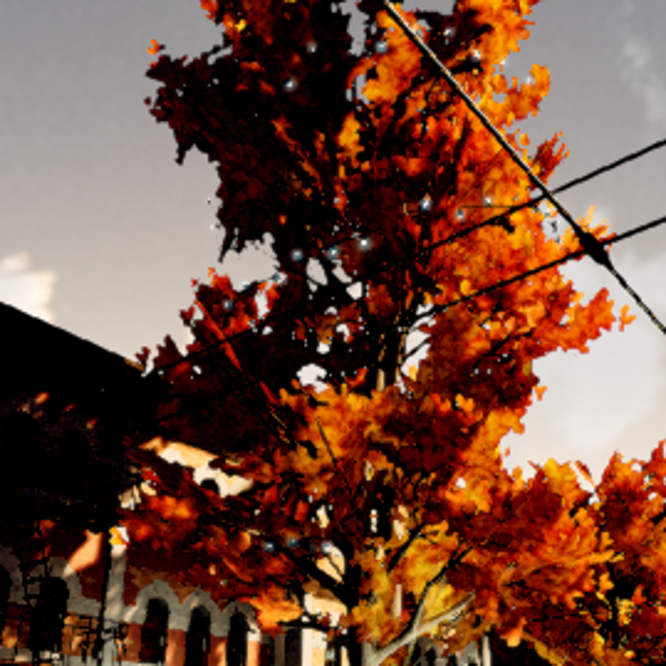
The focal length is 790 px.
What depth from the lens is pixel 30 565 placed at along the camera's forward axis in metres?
11.2

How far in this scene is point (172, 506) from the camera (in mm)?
9572

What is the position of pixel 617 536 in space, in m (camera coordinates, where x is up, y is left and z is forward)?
(-4.89, -6.84, 18.31)

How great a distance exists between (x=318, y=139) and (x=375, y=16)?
2.97m

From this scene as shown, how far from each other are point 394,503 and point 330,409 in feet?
4.87

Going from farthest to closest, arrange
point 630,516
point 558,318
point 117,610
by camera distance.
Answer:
point 630,516 → point 117,610 → point 558,318

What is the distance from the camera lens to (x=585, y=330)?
9895 mm

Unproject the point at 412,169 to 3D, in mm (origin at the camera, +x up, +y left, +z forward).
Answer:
(2093, -1062, 10636)

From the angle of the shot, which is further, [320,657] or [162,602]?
[320,657]

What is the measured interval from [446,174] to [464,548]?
15.6 ft

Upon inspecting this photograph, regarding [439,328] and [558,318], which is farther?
[558,318]

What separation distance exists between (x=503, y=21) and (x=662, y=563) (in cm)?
1242

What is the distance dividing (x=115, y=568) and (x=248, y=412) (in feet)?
13.6

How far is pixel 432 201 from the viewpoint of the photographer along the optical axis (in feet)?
34.4

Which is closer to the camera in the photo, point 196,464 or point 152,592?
point 152,592

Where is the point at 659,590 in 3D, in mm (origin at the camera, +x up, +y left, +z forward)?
(-6077, -7700, 17810)

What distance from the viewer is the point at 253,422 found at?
1128 cm

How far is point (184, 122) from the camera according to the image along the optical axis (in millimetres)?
13138

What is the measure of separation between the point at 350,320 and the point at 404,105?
14.4 feet

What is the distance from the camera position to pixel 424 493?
31.0 ft

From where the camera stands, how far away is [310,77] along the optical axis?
1284 centimetres

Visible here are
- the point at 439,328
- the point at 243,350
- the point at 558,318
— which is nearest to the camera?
the point at 439,328

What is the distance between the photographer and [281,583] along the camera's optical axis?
1198cm
